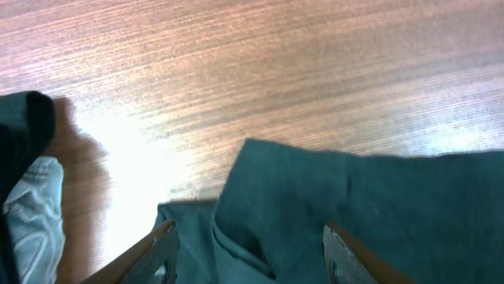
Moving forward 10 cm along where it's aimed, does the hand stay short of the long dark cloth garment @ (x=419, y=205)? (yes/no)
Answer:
no
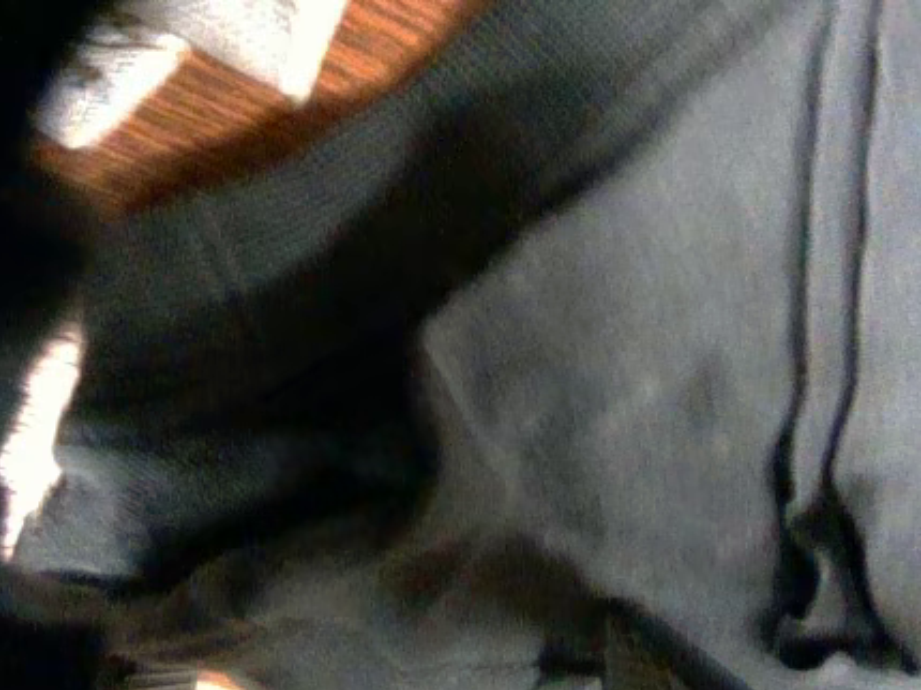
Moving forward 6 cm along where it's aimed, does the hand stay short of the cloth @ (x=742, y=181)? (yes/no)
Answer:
no
